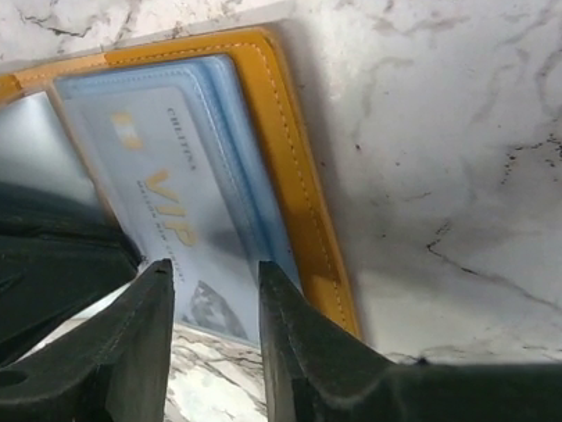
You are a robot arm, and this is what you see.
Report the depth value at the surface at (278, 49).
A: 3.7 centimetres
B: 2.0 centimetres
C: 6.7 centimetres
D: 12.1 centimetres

D

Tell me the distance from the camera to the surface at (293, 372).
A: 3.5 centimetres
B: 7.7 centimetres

B

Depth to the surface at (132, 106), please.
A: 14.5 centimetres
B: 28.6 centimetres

A

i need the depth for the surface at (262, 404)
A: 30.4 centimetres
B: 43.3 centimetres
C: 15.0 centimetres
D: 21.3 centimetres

D

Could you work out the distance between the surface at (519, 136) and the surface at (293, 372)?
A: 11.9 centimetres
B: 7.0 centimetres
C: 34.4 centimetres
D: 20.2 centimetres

B

